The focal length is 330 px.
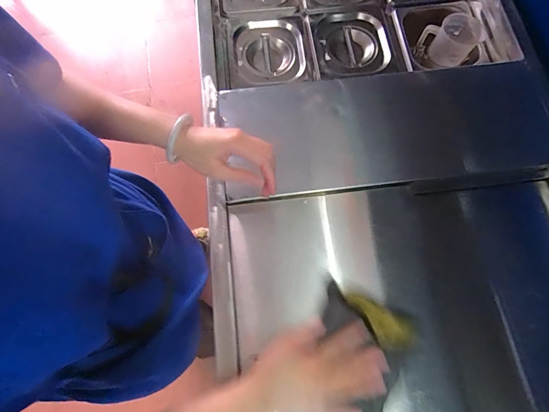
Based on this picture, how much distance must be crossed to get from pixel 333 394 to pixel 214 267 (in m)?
0.223

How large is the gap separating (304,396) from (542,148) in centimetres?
53.0

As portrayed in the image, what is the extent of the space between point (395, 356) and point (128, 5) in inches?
81.99

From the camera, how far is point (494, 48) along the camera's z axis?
2.040 ft

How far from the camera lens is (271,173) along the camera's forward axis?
379 mm

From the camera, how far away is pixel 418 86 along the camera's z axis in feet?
1.816

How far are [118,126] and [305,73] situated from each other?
14.33 inches

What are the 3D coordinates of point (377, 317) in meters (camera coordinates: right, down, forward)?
(0.134, 0.146, 0.425)

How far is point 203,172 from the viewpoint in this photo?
381 millimetres

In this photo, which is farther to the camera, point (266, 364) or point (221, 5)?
point (221, 5)

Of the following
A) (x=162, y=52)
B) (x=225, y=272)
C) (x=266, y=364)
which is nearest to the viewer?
(x=266, y=364)

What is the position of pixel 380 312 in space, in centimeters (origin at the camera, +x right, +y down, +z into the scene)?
(13.9, 14.0, 42.6)

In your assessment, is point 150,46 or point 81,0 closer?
point 150,46

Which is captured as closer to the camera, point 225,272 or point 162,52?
point 225,272

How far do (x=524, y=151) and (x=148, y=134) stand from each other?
0.577m

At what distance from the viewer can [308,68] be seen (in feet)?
2.007

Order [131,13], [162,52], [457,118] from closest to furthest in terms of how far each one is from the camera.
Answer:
[457,118] → [162,52] → [131,13]

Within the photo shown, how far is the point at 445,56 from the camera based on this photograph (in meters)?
0.653

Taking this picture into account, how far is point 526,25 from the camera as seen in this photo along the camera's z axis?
0.595m

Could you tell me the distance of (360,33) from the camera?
2.166 ft

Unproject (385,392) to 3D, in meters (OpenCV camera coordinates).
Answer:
(0.136, 0.229, 0.400)

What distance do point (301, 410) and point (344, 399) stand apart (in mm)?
54

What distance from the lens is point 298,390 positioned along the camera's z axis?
1.287ft
